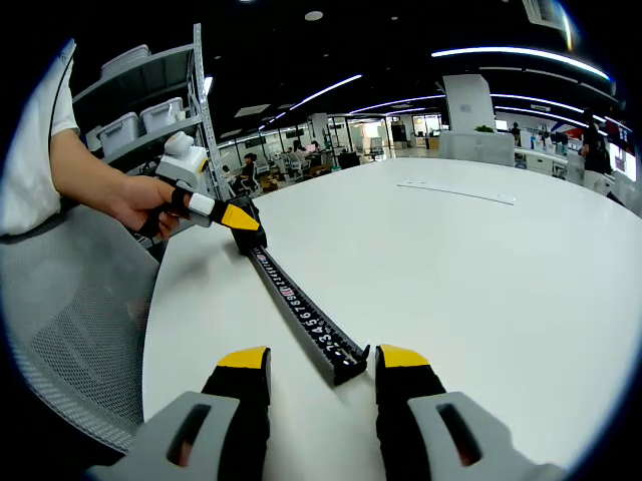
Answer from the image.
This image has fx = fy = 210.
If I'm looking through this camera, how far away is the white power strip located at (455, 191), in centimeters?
I'd estimate 38.4 centimeters.
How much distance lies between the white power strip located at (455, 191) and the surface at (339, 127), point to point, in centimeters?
They're about 570.4 centimeters apart.
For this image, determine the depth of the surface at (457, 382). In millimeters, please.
Roughly 90 millimeters from the viewpoint.
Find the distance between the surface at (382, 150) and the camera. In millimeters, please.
Its depth is about 5188 millimeters.
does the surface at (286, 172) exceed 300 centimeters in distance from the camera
yes
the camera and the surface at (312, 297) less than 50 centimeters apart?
yes
